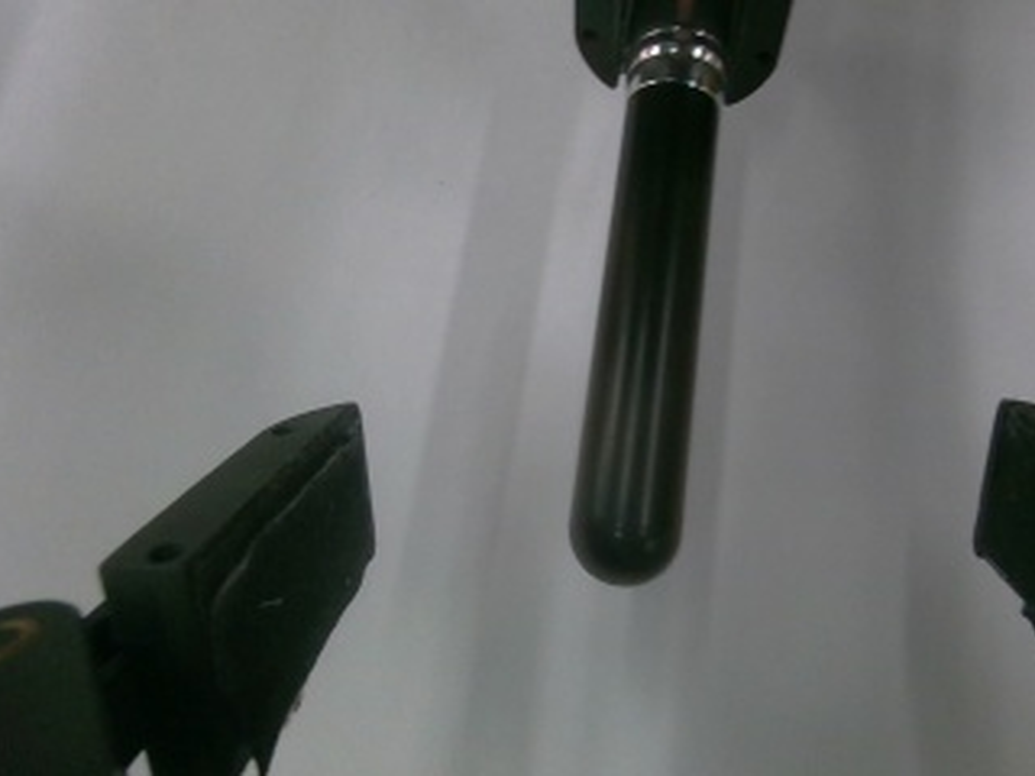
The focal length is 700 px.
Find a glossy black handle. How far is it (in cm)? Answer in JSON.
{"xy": [632, 460], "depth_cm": 9.9}
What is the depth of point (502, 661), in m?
0.149
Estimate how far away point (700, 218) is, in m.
0.112
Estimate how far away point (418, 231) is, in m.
0.172
